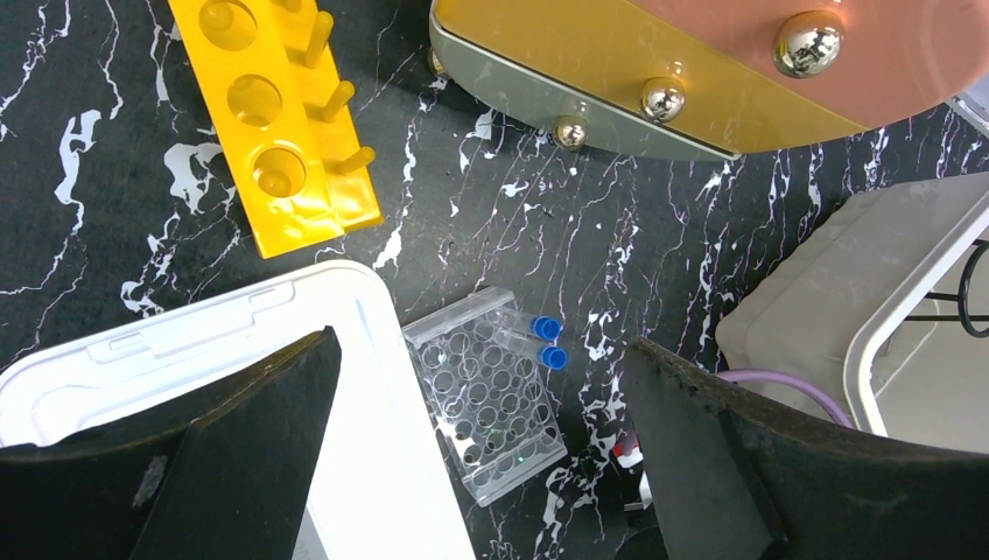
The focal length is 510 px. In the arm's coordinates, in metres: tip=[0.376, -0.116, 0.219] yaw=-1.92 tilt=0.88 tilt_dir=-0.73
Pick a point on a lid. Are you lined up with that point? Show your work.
Lid: at (104, 376)
Where the gripper would land, going straight down: (358, 291)
Gap right in the image ≈ -0.136 m
Gap up in the image ≈ -0.041 m
Image right, in the arm's axes = (cos(yaw), sin(yaw)) = (cos(-1.92), sin(-1.92)) = (-0.342, -0.940)
Image up, in the arm's axes = (-sin(yaw), cos(yaw)) = (0.940, -0.342)
Move = gap right × image right + gap up × image up = -0.136 × (-0.342, -0.940) + (-0.041) × (0.940, -0.342) = (0.008, 0.142) m
Target = tip + move = (0.376, -0.116) + (0.008, 0.142) = (0.384, 0.026) m
Length of the move = √(0.008² + 0.142²) = 0.142 m
Lined up (within 0.02 m)? 0.142 ≥ 0.02, so no
